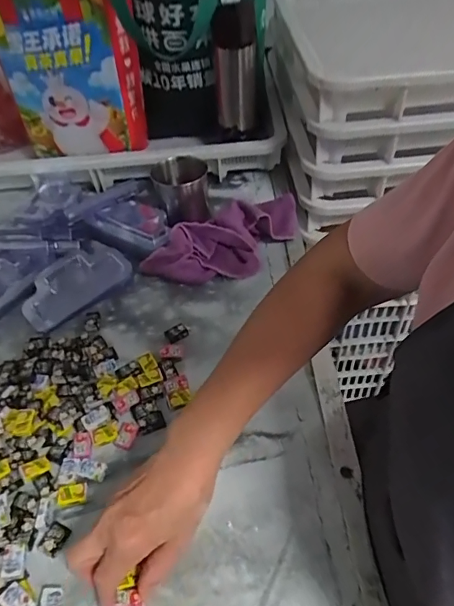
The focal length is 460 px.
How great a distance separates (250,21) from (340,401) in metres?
0.507

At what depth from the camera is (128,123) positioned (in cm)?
69.1

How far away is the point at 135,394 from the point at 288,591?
0.236m

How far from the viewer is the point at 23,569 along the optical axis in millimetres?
383

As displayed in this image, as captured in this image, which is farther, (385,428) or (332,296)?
(385,428)

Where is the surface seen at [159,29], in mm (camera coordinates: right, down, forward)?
(-90, -362, 604)

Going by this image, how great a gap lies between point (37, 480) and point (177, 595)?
0.553 ft

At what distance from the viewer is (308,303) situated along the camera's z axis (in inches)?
15.03

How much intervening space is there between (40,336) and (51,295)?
0.057m

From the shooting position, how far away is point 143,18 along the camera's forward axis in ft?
2.074

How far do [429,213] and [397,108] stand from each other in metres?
0.334

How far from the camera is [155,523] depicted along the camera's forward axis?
1.096 ft

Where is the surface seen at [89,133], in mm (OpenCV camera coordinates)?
(-226, -277, 747)

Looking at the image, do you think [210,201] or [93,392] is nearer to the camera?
[93,392]

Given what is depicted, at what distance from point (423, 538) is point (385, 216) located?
0.714 feet

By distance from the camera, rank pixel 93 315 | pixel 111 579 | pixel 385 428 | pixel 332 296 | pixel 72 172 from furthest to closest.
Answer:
1. pixel 72 172
2. pixel 93 315
3. pixel 385 428
4. pixel 332 296
5. pixel 111 579

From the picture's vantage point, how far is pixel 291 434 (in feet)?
1.503

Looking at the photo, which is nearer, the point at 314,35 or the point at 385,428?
the point at 385,428

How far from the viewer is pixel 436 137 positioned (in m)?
0.618

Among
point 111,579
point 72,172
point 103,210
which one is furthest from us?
point 72,172

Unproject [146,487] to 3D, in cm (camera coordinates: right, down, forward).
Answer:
(-6.2, 14.1, 35.0)

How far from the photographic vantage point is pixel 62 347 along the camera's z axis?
0.537 meters

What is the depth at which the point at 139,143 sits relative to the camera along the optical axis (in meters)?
0.755
